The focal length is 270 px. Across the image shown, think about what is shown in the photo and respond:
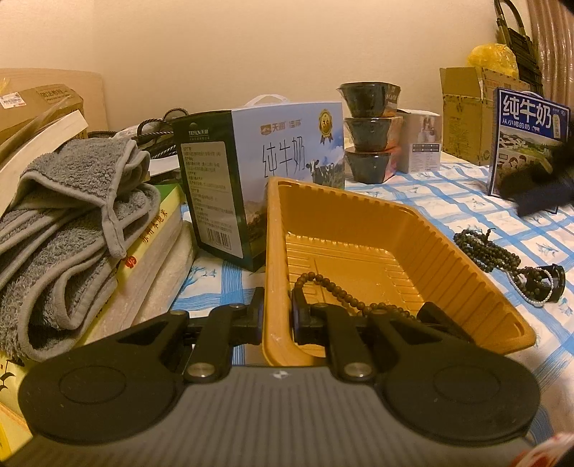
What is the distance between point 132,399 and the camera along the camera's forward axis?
4.3 cm

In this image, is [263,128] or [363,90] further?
[363,90]

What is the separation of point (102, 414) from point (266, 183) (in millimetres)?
303

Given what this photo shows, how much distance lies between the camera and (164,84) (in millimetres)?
1036

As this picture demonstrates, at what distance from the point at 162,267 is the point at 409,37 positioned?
4.949 ft

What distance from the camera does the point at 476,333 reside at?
180mm

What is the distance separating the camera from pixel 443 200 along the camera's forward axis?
19.94 inches

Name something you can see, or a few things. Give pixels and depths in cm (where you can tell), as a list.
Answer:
- tray (423, 230): 30.1 cm
- brown bead string (334, 287)
- table (466, 187): 58.0 cm

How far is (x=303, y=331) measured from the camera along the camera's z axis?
0.097m

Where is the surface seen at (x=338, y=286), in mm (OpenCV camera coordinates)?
(59, 59, 257)

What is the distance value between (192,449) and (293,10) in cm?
138.9

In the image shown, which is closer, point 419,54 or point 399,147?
point 399,147

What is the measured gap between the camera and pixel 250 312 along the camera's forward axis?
0.348ft

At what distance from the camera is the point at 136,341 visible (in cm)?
7.0

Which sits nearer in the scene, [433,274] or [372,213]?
[433,274]

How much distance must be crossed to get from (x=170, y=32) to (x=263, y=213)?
3.841 ft

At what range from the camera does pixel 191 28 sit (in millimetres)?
929

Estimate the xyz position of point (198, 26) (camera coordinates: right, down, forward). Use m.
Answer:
(-0.369, -0.921, 0.930)
